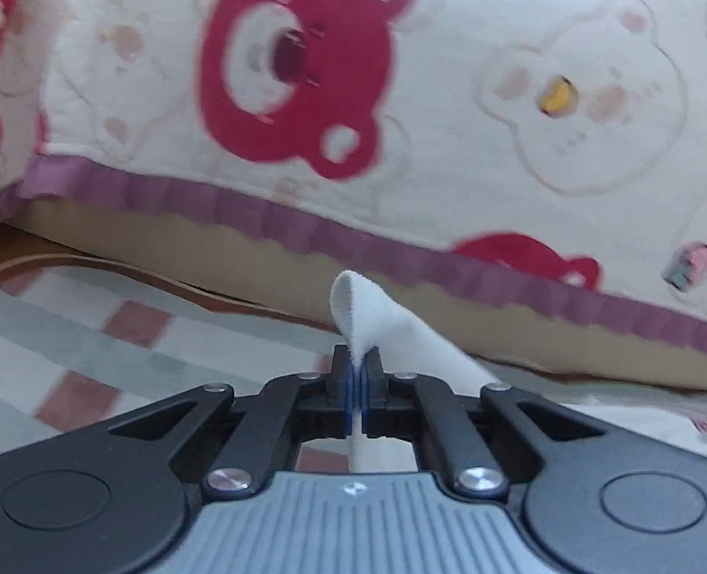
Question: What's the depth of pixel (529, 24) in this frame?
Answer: 32.2cm

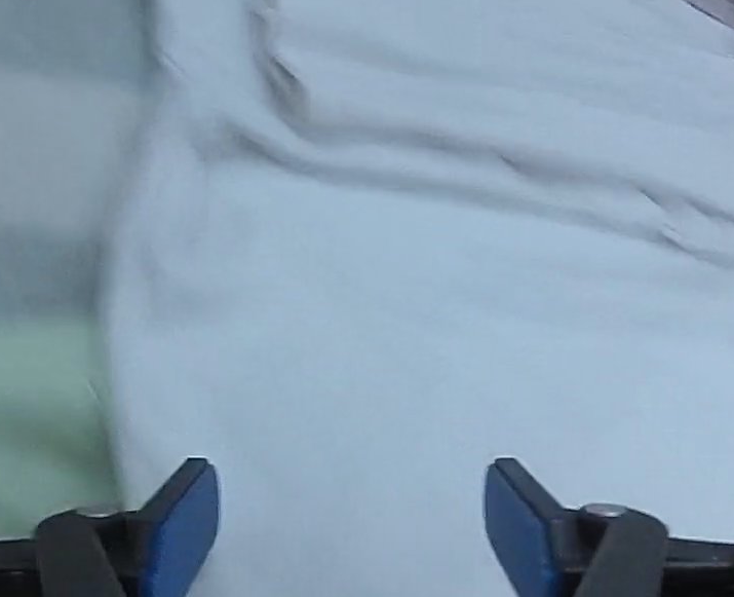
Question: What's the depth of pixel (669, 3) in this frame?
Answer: 50.9cm

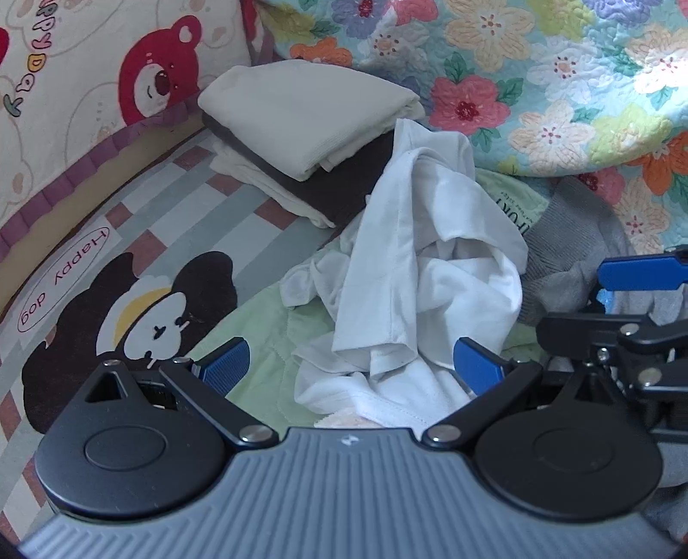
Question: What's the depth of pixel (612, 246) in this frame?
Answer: 42.4cm

